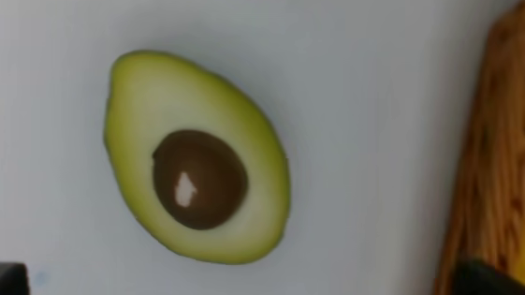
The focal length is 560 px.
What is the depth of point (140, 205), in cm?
21.0
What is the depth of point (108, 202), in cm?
25.8
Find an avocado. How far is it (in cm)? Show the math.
Pixel: (197, 156)
Edges: (186, 256), (208, 72)
Span in pixels = sqrt((208 - 186)^2 + (256 - 72)^2) = 185 px
Physical span: about 7.2 cm
Depth = focal length * physical span / span in pixels = 560 * 7.2 / 185 = 21.8 cm
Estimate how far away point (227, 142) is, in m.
0.204
